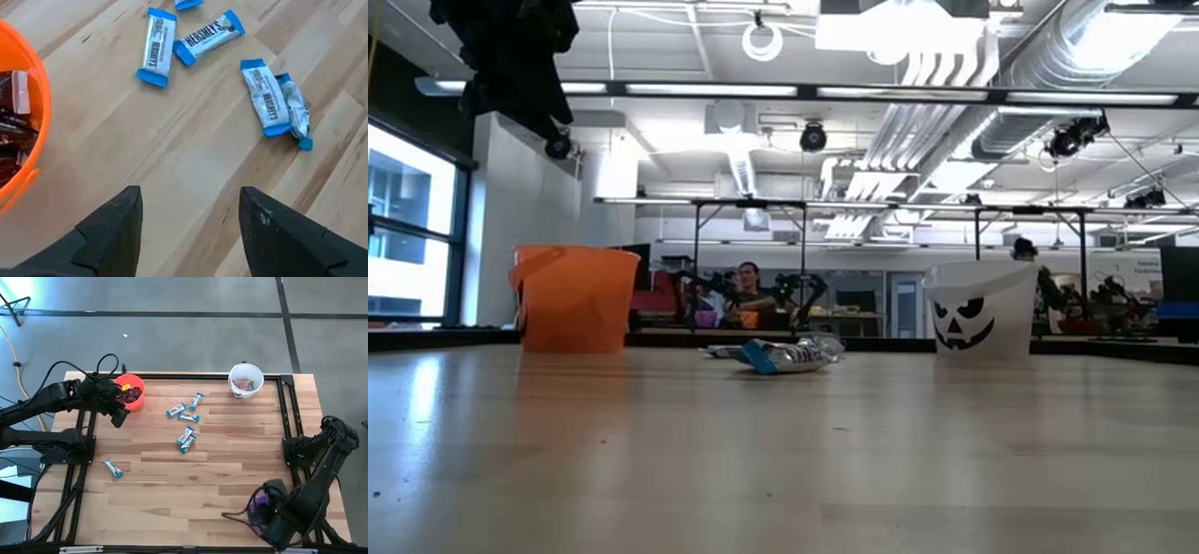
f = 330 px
100 mm forward along the gripper axis — would that still leave it short of the orange cup located at (28, 71)? Yes or no? Yes.
Which way to the orange cup located at (28, 71) from the tool tip, left or right? Left.
In the camera on the hand, the orange cup located at (28, 71) is how much up or down from the gripper center line? Up: 24 mm.
